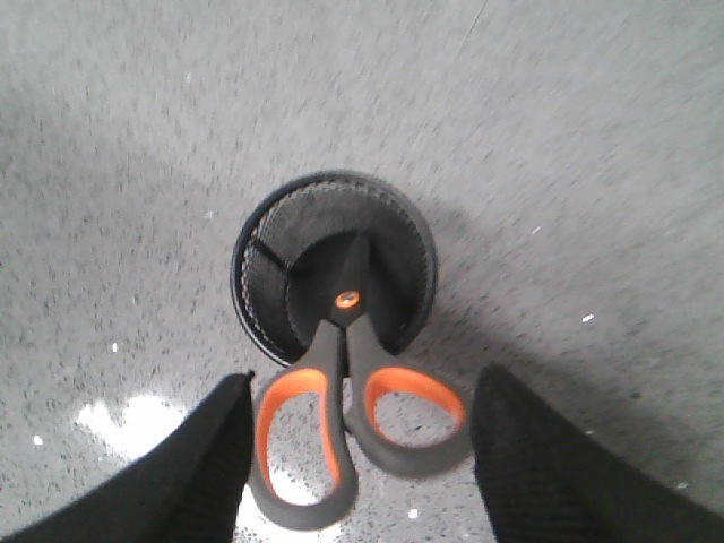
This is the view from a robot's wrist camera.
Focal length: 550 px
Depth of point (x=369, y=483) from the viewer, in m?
About 0.307 m
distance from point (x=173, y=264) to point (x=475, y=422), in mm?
About 272 mm
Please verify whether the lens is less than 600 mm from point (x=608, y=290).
Yes
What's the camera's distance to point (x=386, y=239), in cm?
About 26.0 cm
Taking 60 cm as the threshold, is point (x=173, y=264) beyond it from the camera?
No
